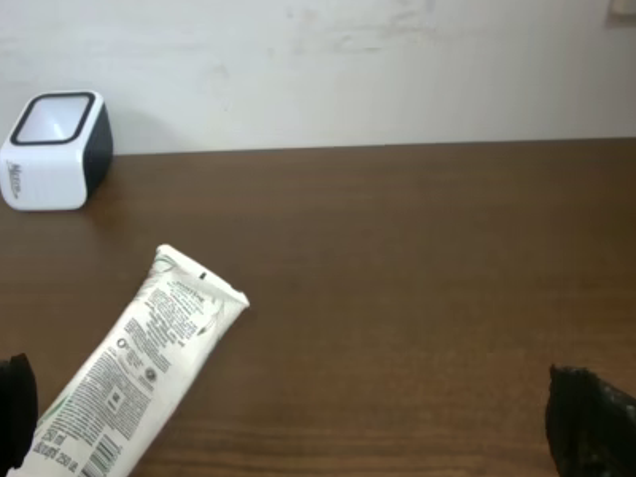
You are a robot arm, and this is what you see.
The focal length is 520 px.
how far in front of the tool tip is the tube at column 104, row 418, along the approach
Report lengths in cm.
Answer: Approximately 11.3 cm.
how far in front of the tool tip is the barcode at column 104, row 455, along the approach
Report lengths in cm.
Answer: Approximately 9.9 cm.
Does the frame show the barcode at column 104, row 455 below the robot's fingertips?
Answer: Yes.
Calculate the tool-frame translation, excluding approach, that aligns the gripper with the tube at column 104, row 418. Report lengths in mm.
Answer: The gripper should go 86 mm to the left and 129 mm down.
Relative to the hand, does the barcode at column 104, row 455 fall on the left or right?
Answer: left
